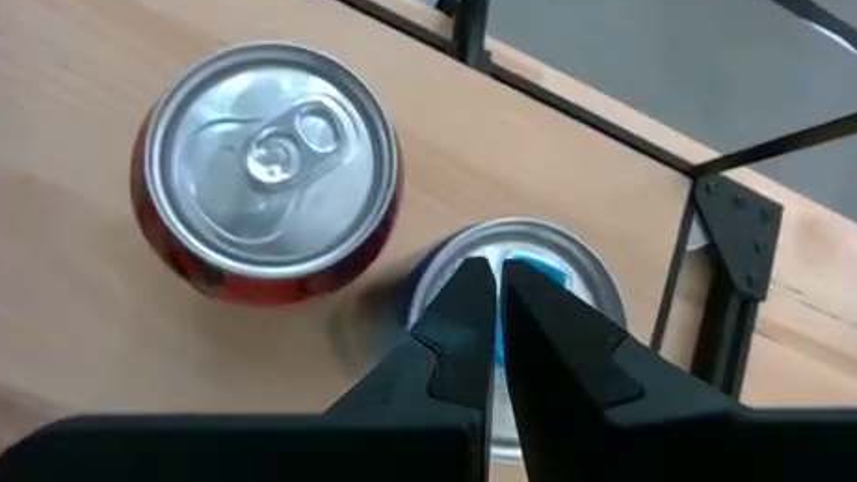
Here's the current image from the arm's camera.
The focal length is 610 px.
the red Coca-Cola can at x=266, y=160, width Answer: about 0.058 meters
